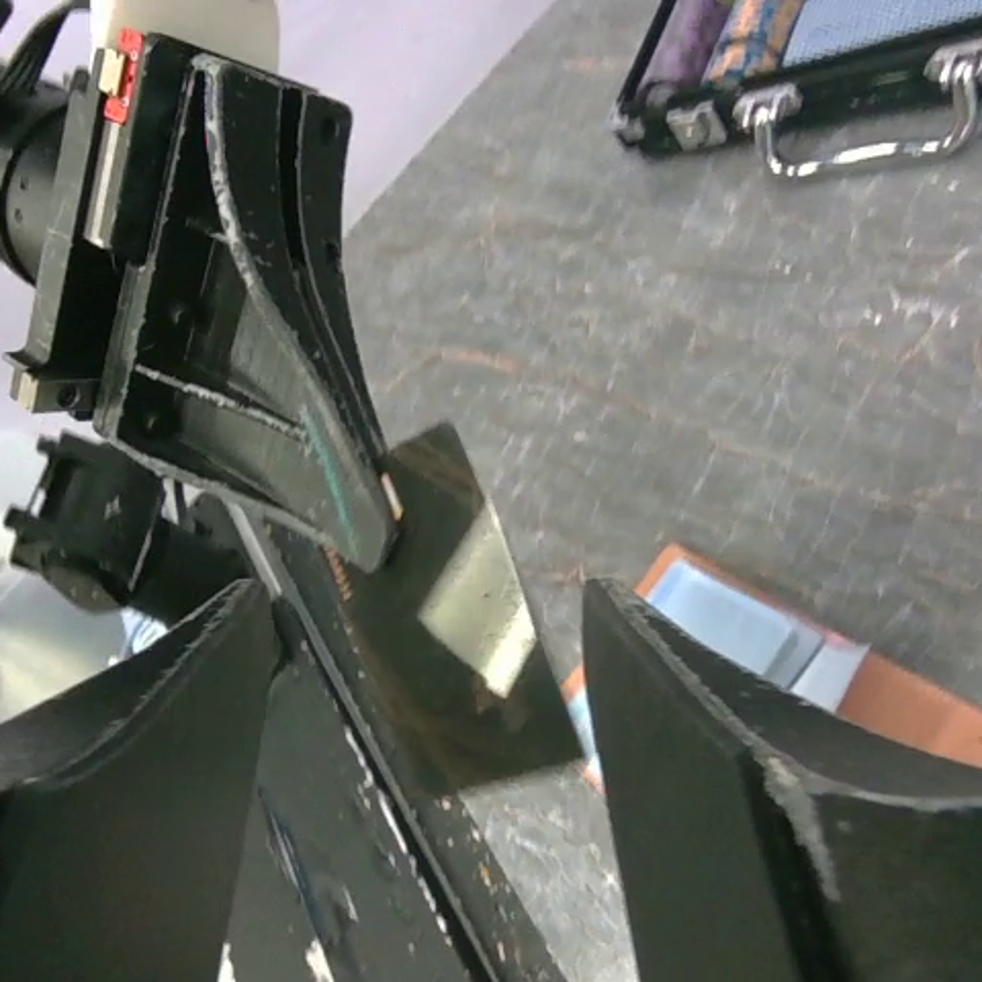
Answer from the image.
What is the projected distance from the fingertips to the card holder at 753,70 along the approach direction (inches)? around 15.2 inches
Gripper needs to go left or right to reach the card holder at 753,70? right
